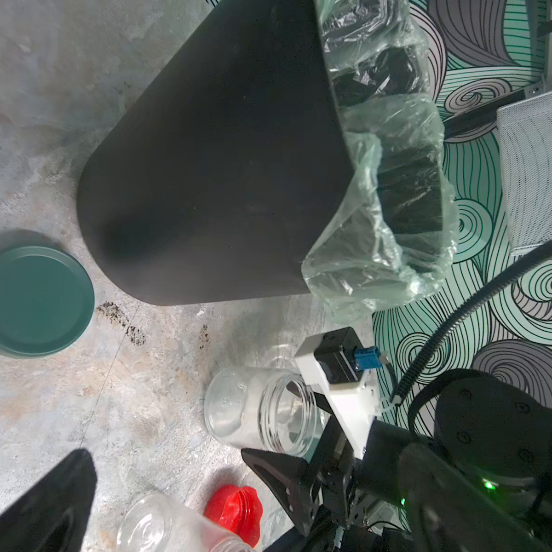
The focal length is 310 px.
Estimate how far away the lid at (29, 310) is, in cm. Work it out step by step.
True size: about 7.9 cm
Edge pixels: (29, 246), (29, 356)
Size in the image = 356 - 246 = 110 px
Distance from the camera = focal length * true size / size in the image = 310 * 7.9 / 110 = 22.3 cm
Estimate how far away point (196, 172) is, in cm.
16.6
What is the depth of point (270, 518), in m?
0.413
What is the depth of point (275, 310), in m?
0.471
